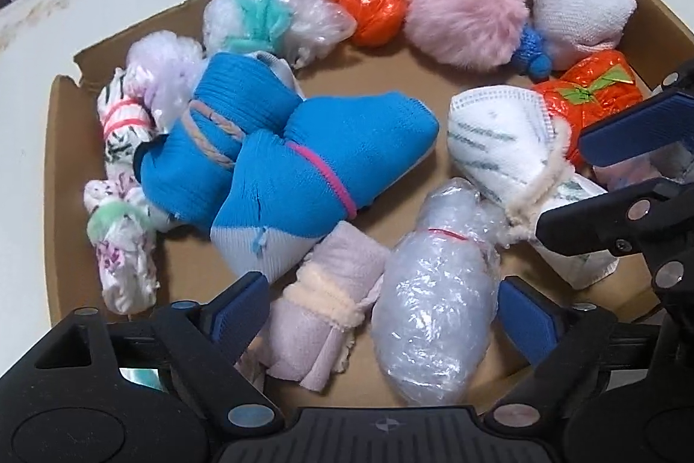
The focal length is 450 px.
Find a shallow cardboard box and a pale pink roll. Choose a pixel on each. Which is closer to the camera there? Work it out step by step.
Shallow cardboard box: pixel (64, 157), depth ~ 18.1 cm
Pale pink roll: pixel (322, 302), depth ~ 15.9 cm
Comparison: 15.9 < 18.1
Closer: pale pink roll
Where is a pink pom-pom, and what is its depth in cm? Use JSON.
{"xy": [466, 12], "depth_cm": 20.6}
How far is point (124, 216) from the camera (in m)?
0.17
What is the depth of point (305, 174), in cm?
16.7
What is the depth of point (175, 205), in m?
0.18
